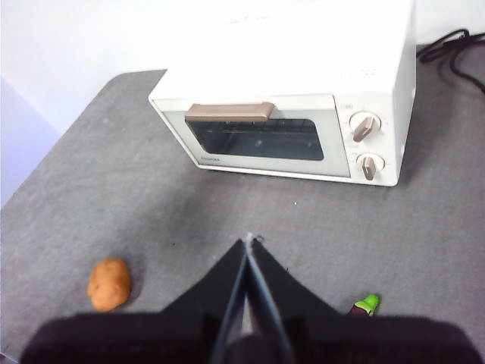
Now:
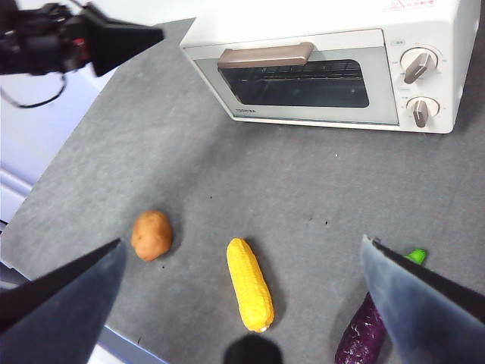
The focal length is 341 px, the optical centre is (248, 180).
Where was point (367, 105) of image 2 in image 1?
[322, 158]
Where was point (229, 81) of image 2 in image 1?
[196, 131]
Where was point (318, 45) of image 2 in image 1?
[278, 105]
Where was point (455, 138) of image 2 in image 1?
[400, 190]
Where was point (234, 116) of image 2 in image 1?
[199, 164]
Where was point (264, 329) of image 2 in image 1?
out of view
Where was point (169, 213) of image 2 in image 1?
[129, 261]
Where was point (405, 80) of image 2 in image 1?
[354, 139]
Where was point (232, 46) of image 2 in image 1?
[199, 101]
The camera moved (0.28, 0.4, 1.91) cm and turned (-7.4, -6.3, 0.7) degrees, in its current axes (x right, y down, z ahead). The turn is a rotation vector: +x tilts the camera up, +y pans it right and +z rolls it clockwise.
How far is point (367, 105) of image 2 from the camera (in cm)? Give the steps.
Match in image 1: (322, 158)
Lens distortion: small
With the camera's turn undone = (322, 158) rotated by (7.4, 6.3, -0.7) degrees = (364, 111)
Shift in y = 111 − 105 = 6 px, too small to triangulate
Estimated depth ≈ 46.2 cm
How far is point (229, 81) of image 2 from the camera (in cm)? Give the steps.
Match in image 1: (196, 131)
Lens distortion: small
With the camera's turn undone = (196, 131) rotated by (7.4, 6.3, -0.7) degrees = (232, 86)
Shift in y = 86 − 81 = 5 px, too small to triangulate
Estimated depth ≈ 55.1 cm
